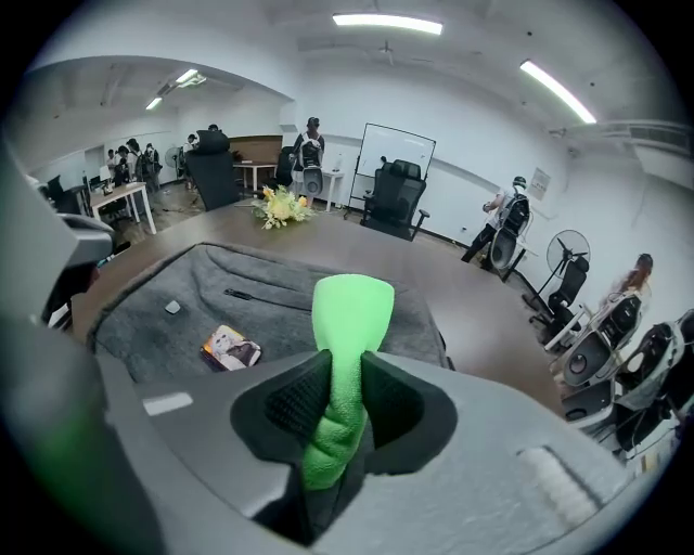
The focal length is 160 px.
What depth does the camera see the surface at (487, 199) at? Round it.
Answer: 242cm
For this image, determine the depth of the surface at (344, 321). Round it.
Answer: 11cm
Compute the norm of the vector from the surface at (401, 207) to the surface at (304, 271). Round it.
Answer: 173cm
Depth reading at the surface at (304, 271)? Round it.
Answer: 25cm
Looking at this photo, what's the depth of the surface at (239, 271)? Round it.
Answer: 23cm
